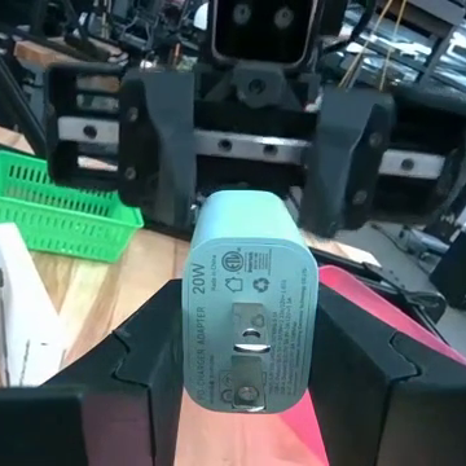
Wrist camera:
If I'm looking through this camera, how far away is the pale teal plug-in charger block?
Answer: 3.5 inches.
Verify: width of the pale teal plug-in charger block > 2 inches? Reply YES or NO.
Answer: NO.
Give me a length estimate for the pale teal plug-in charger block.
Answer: It's 2.2 inches long.
